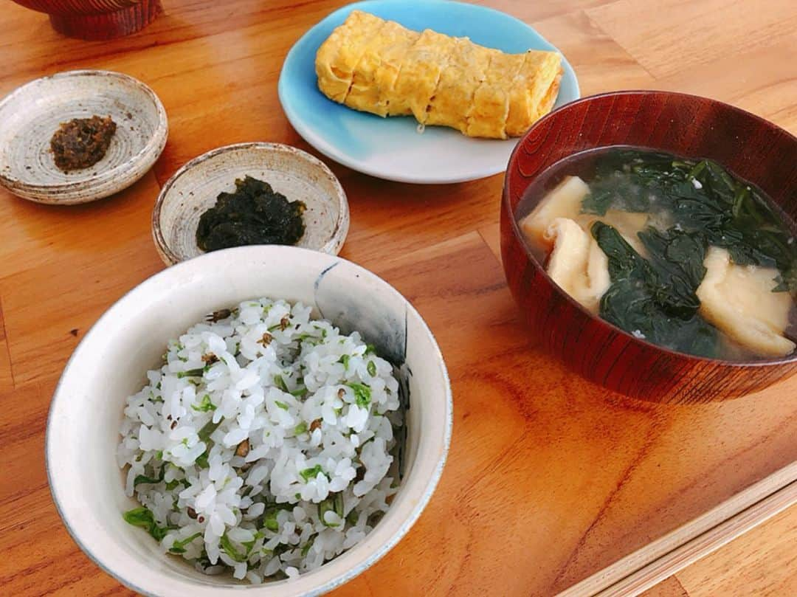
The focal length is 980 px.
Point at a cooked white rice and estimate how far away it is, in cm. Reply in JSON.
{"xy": [261, 441], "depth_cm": 29.0}
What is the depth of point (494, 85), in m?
0.408
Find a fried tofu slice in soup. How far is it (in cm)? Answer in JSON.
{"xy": [577, 263], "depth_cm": 32.4}
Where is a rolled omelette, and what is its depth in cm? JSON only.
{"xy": [435, 77], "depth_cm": 41.1}
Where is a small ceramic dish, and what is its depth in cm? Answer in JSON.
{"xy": [259, 167], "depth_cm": 39.9}
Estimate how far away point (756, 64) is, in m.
0.463
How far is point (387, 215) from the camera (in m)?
0.393
